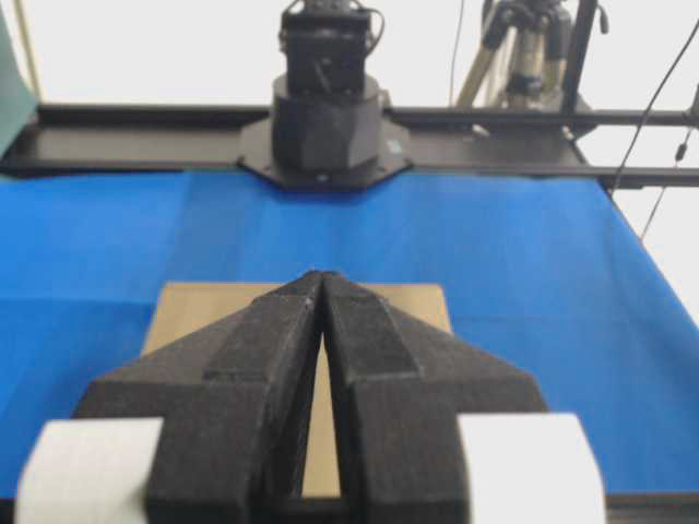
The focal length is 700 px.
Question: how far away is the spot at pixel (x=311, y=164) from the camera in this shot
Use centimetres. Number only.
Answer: 80.5

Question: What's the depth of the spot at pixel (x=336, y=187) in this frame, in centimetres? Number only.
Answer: 79.3

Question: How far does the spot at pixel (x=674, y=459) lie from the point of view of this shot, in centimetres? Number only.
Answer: 47.2

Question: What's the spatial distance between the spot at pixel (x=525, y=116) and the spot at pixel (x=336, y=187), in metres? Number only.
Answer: 0.369

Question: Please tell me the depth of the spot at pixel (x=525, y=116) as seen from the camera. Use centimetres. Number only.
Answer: 100.8

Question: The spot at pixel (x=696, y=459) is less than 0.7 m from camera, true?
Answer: Yes.

